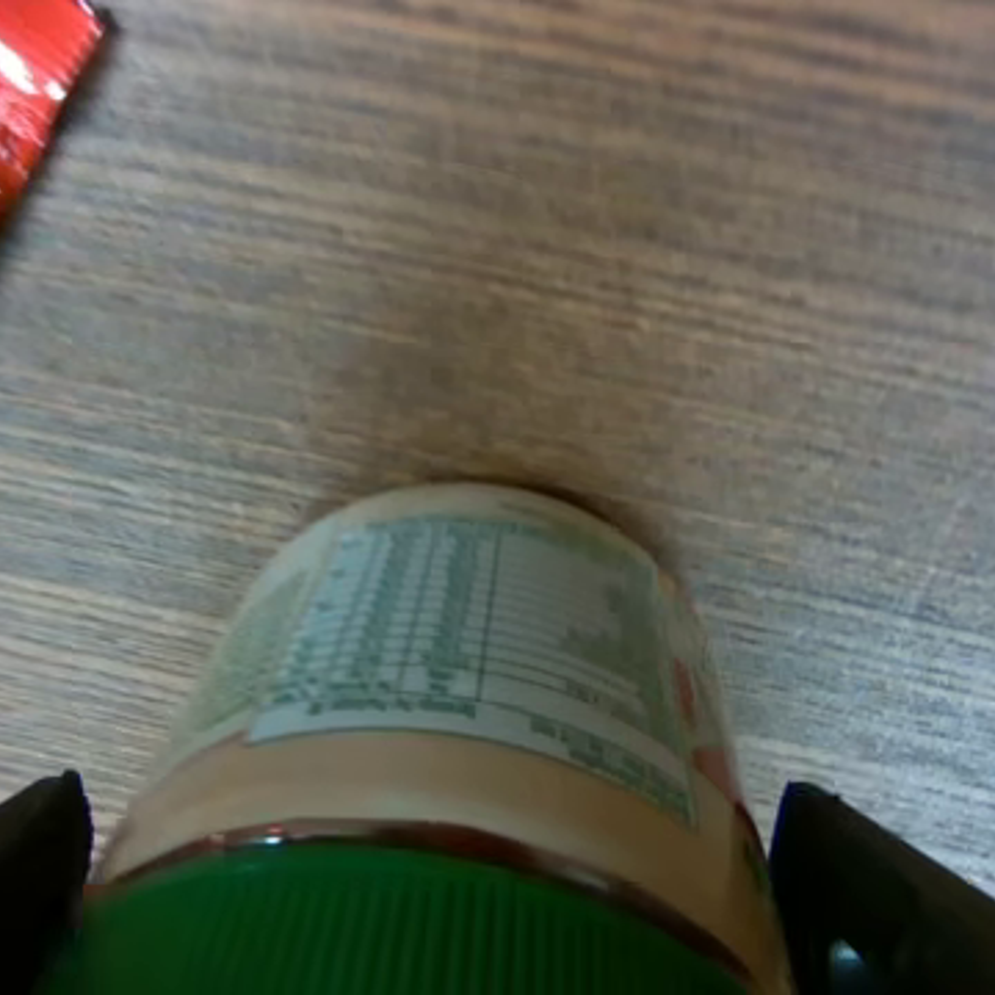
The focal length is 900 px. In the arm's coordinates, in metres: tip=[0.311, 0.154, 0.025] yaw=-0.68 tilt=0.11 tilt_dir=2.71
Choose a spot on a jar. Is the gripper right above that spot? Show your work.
Jar: pixel (451, 664)
Spot straight below the gripper: (456, 627)
Gap right in the picture: about 0.003 m
Gap up in the picture: about 0.025 m (measured parallel to the ground, though from here the point appears below the landing spot)
Picture right, in the arm's axes = (cos(yaw), sin(yaw)) = (cos(-0.68), sin(-0.68)) = (0.778, -0.629)
Picture up, in the arm's axes = (-sin(yaw), cos(yaw)) = (0.629, 0.778)
Move = gap right * picture right + gap up * picture up = 0.003 * (0.778, -0.629) + 0.025 * (0.629, 0.778) = (0.018, 0.018) m
Target = tip + move = (0.311, 0.154) + (0.018, 0.018) = (0.329, 0.172) m
Length of the move = sqrt(0.018^2 + 0.018^2) = 0.025 m
Lined up (within 0.02 m)? 0.025 >= 0.02, so no
